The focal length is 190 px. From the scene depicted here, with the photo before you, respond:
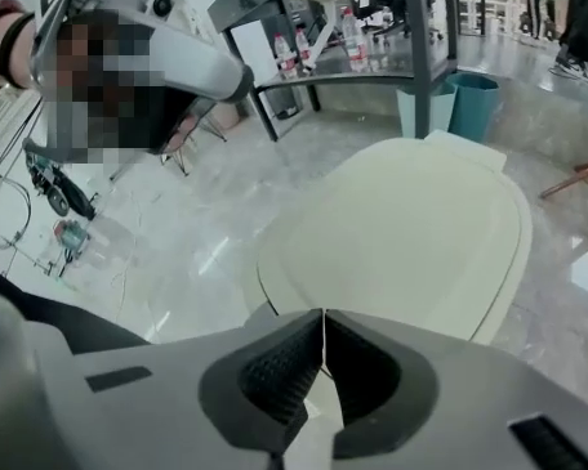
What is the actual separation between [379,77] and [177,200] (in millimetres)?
1437

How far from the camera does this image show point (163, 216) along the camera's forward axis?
4.175 ft

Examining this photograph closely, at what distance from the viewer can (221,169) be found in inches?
52.57

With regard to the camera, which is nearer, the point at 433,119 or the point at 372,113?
the point at 433,119

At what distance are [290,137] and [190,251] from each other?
93.4 cm

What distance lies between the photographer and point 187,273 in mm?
863

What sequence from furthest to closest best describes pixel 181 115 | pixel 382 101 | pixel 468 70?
pixel 382 101 > pixel 468 70 > pixel 181 115

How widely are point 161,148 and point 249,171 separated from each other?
3.587 ft

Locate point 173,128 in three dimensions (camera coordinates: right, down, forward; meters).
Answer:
(-0.083, -0.069, 0.111)

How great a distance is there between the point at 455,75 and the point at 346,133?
0.655 meters

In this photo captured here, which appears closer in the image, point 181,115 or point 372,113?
point 181,115

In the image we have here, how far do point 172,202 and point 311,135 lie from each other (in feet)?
3.610

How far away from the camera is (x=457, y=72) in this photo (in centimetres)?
50.2

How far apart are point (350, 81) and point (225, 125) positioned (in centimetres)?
165.4

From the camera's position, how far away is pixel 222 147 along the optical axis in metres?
1.588

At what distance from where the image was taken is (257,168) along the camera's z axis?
1.146m

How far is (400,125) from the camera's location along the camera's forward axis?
0.888m

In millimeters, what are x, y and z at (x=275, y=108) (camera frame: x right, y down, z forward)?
(-189, -1077, 1489)

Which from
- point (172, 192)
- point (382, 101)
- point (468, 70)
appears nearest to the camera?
point (468, 70)

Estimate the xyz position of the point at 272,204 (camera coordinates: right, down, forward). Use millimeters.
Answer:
(-100, -143, 900)

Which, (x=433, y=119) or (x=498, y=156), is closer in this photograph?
(x=498, y=156)

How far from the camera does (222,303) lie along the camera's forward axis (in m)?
0.703

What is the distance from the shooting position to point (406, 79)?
444 mm
